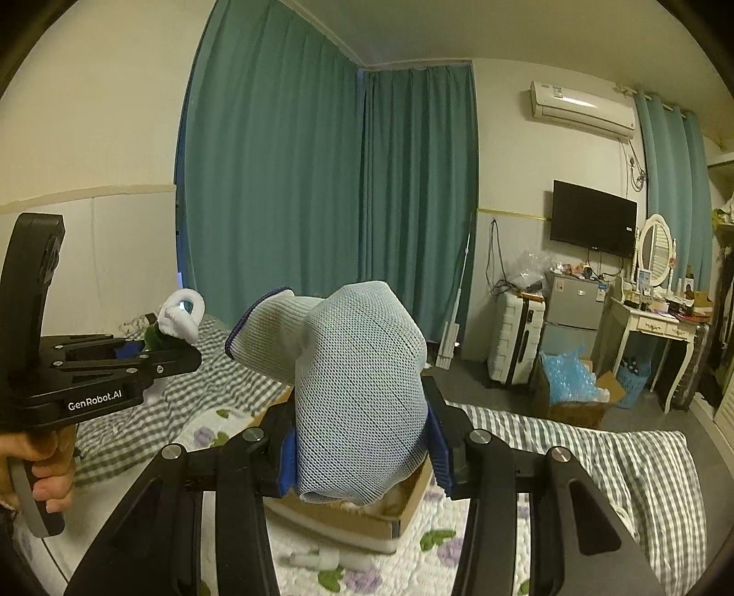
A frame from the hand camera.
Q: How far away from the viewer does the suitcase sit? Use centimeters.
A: I'd say 157 cm.
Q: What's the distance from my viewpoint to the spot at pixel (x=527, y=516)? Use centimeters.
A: 26 cm, roughly.
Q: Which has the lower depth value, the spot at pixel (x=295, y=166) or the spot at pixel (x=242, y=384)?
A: The closer one is the spot at pixel (x=242, y=384).
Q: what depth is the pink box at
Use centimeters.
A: The camera can't see the pink box from here.
